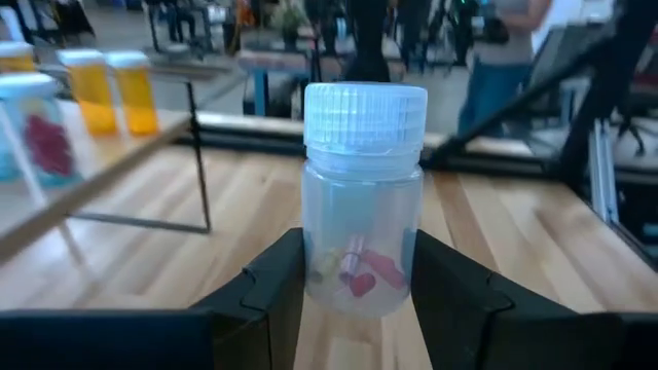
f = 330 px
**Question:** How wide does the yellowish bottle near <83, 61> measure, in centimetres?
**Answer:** ~2.7 cm.

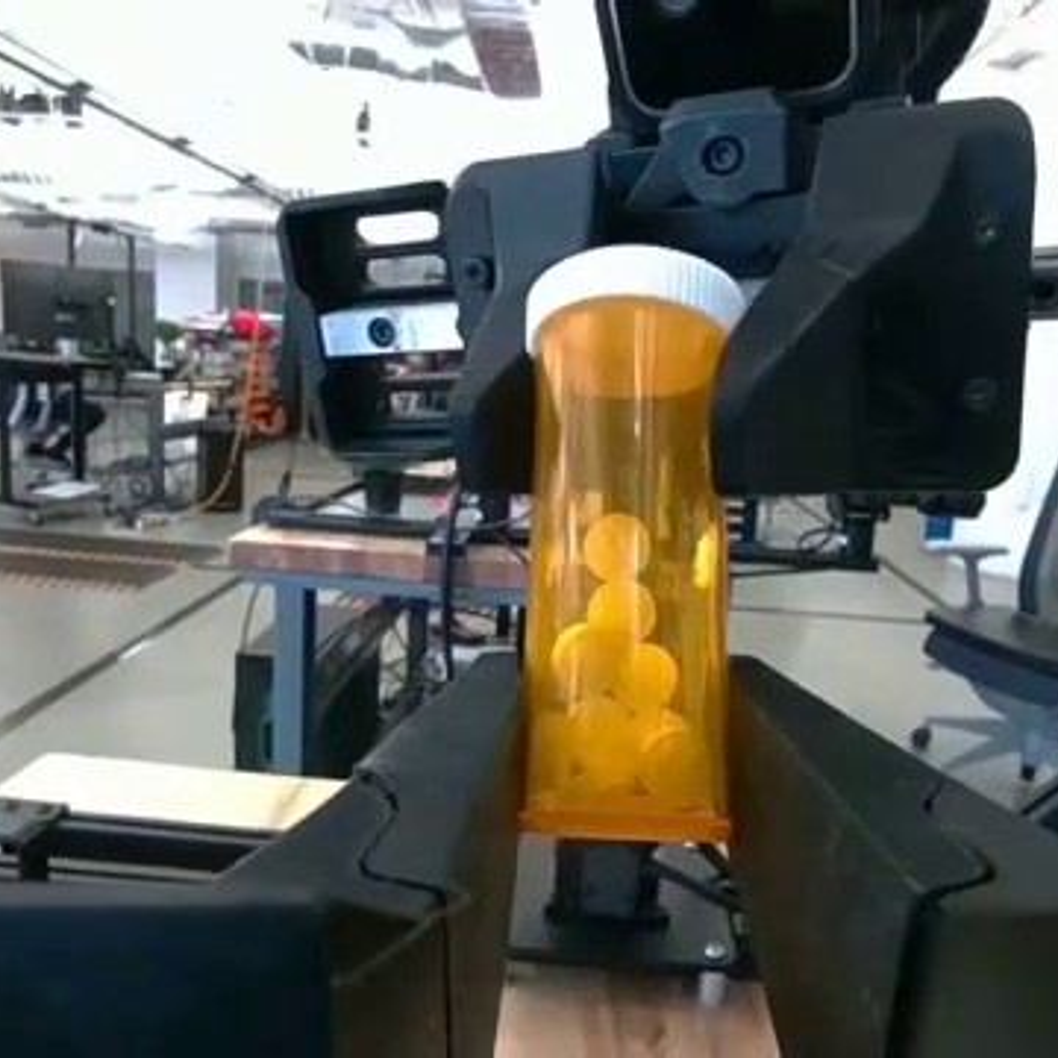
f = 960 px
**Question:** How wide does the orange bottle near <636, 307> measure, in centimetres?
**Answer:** ~2.1 cm.

